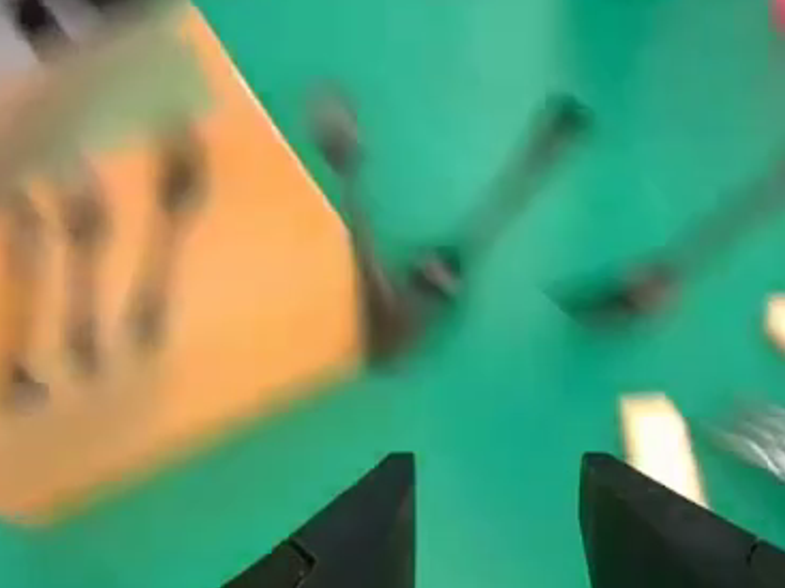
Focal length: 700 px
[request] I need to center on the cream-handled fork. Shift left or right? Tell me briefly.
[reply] Looks like right.
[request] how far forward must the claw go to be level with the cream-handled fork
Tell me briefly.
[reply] 13.2 centimeters ahead.
